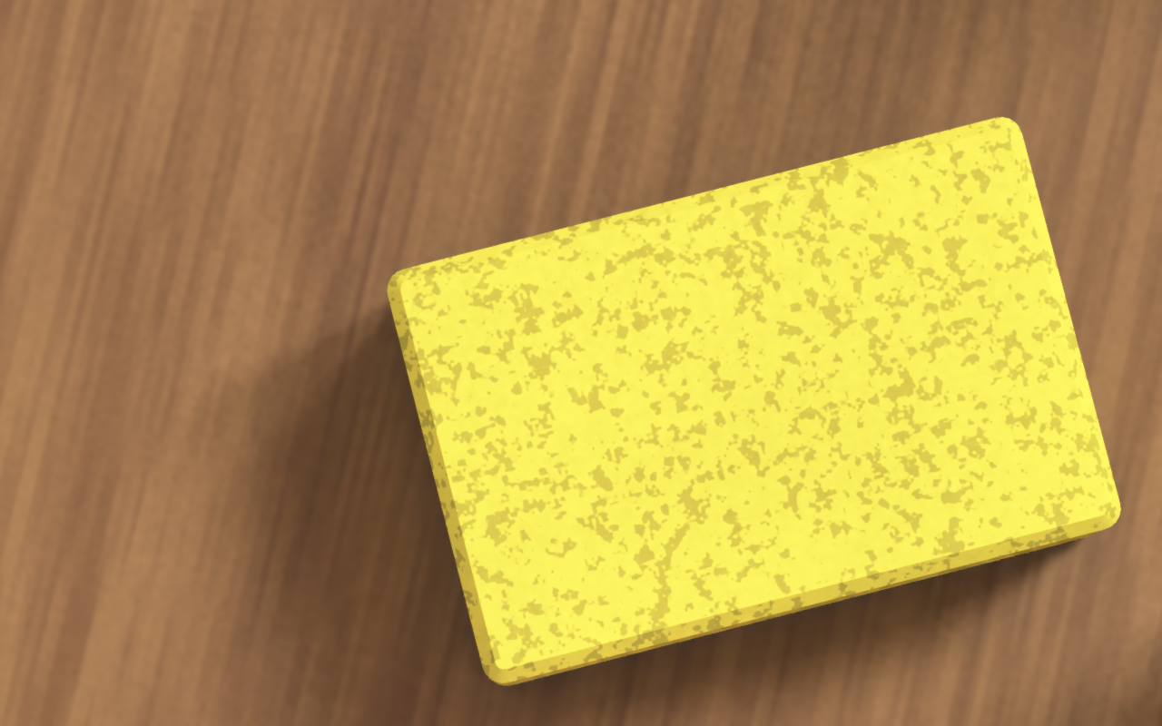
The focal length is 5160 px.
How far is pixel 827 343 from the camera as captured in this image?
754mm

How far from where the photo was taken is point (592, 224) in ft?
2.482

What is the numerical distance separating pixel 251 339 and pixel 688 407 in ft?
0.256

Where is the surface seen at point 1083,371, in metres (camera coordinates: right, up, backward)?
(0.074, -0.001, -0.755)

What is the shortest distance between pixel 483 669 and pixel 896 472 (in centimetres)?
7.7

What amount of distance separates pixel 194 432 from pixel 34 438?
0.025 metres

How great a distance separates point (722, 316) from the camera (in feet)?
2.474

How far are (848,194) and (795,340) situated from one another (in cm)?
2.3

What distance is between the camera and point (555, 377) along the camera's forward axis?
753mm

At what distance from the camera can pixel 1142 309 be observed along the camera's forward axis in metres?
0.793

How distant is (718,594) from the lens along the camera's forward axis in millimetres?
751

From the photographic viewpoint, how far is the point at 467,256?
0.756 meters

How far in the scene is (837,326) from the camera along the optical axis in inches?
29.69

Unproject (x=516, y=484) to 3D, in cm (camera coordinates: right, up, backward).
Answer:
(-0.9, -1.8, -75.2)

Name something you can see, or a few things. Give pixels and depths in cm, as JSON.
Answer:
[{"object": "sponge", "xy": [753, 401], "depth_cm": 75.3}]
